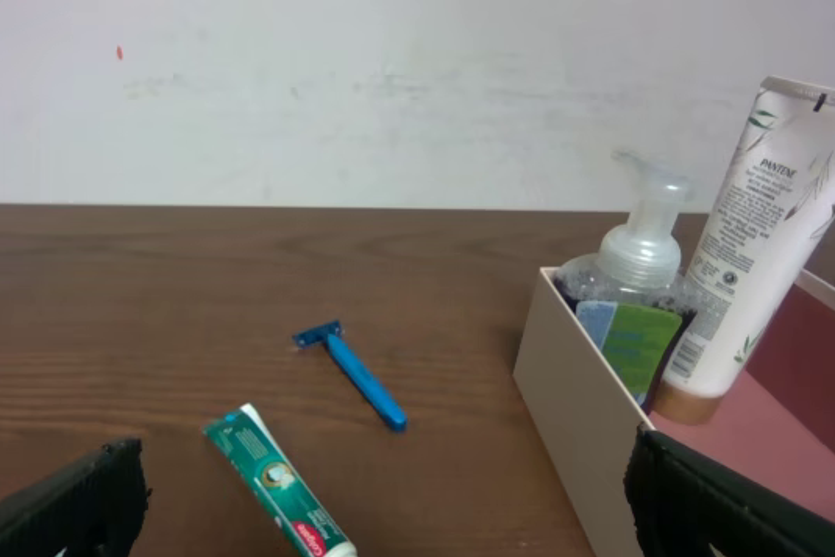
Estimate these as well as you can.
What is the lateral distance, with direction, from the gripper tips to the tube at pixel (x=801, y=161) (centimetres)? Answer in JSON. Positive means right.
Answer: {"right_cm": 21.5}
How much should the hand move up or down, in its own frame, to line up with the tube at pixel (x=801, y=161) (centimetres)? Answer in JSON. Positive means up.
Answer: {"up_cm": 1.5}
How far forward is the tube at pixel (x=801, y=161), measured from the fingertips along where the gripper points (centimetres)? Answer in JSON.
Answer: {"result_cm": 18.4}
